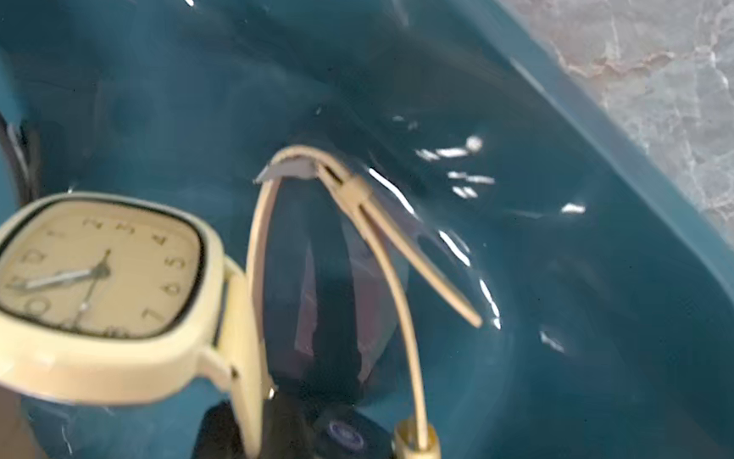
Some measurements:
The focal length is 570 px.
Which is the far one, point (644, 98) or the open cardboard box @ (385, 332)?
not in frame
What is the distance between the camera and point (430, 128) (cm)? Just the number.
13.0
Could you estimate how far point (641, 441) is from the camera (cm)? Just the number.
14.1
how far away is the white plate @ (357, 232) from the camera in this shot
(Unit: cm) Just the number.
no white plate in view
Point to the beige watch, then give the depth in cm.
(96, 293), 7.1 centimeters
